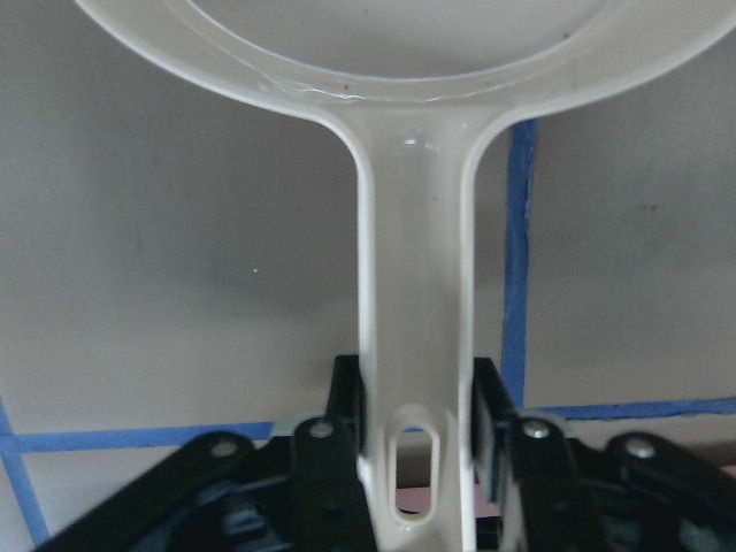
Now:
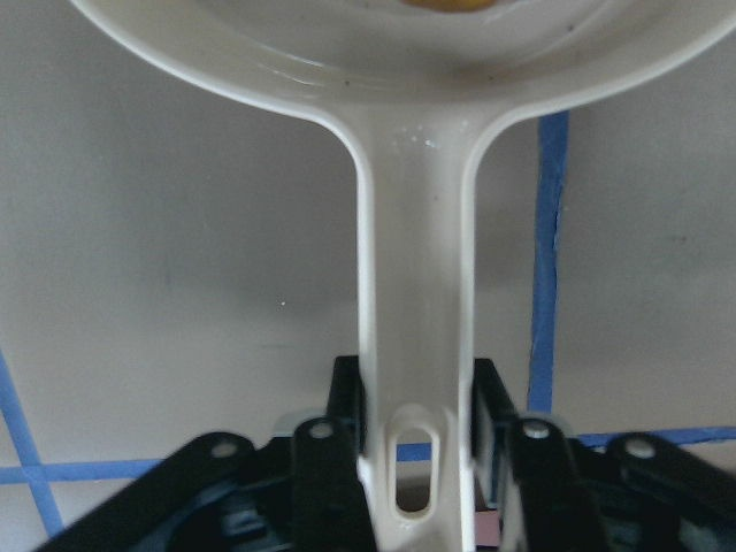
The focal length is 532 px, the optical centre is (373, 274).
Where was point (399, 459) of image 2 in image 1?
hidden
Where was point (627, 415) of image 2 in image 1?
[598, 388]
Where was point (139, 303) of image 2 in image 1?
[111, 271]
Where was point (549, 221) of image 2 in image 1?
[519, 192]
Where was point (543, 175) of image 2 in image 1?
[513, 145]
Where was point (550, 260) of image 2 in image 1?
[520, 231]
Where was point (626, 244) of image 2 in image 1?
[596, 216]
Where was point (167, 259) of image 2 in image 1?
[139, 227]
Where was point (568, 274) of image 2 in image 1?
[539, 245]
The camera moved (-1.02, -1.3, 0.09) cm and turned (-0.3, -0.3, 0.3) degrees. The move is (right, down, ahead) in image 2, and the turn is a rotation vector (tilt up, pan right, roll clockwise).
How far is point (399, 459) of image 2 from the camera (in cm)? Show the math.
Same point in image 1: hidden, so can't triangulate
Depth by eye ~ 20.2 cm
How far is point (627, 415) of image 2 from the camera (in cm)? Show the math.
Same point in image 1: (598, 388)
Lens distortion: small
Corrected for the turn = (598, 388) rotated by (0.3, 0.3, -0.3) degrees = (602, 384)
Parallax in y = 384 - 415 = -31 px
Pixels from centre = 384 - 274 = 110 px
Depth = (focal length * move down - pixels from centre * move ahead) / parallax = (532 * (-1.3) - 110 * 0.09) / (-31) = (-691.6 - 9.9) / (-31) = -701.5 / (-31) = 22.6 cm
